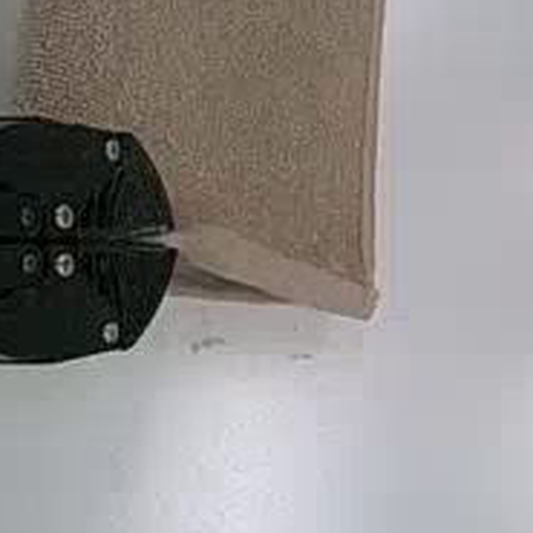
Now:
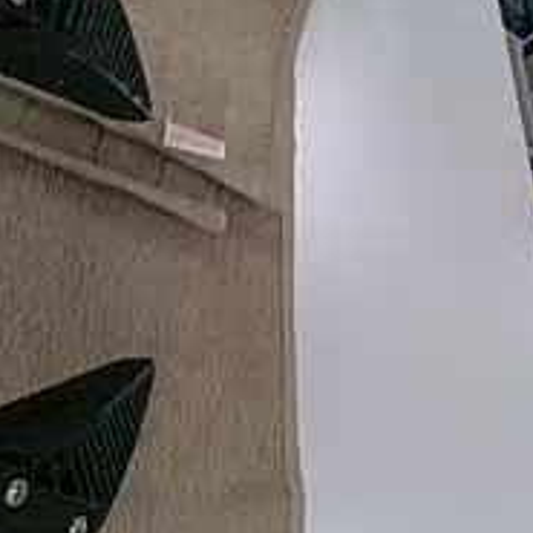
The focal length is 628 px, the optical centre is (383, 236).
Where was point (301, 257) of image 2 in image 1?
out of view
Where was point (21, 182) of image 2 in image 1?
out of view
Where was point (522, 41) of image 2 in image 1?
out of view
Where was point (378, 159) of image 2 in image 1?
out of view
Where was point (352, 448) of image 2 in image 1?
out of view
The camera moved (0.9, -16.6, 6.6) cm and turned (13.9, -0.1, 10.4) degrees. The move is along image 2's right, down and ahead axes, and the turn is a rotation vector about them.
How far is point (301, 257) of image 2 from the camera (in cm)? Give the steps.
In image 1: out of view, so can't triangulate
Estimated depth ≈ 33.1 cm
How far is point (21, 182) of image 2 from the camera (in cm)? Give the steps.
In image 1: out of view, so can't triangulate
Estimated depth ≈ 23.2 cm
